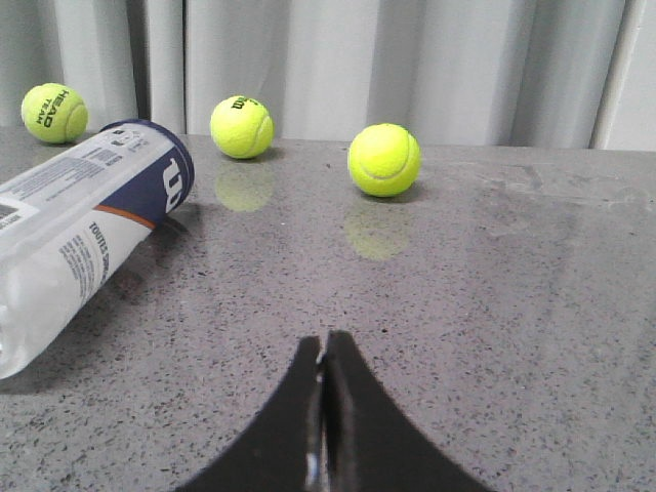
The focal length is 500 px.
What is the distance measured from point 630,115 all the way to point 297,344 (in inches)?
23.07

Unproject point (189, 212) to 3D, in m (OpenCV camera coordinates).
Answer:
(-0.112, -0.018, 0.419)

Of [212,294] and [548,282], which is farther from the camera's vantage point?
[548,282]

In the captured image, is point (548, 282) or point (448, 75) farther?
point (448, 75)

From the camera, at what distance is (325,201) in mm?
456

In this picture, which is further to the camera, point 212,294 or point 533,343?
point 212,294

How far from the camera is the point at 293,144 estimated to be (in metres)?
0.634

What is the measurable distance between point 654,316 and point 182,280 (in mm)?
288

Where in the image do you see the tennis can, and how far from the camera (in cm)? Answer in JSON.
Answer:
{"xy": [77, 231], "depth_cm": 25.4}

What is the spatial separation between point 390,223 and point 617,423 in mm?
225

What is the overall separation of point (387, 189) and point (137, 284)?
23.0 centimetres

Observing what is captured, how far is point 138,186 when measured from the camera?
318 mm

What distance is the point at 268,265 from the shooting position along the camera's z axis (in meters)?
0.339

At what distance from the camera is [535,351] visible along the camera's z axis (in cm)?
26.8

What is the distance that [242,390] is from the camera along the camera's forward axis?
232mm

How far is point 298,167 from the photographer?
54.2 cm

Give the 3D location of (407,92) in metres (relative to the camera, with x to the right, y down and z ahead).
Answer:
(0.107, -0.183, 0.656)

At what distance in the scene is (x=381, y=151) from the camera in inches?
17.20
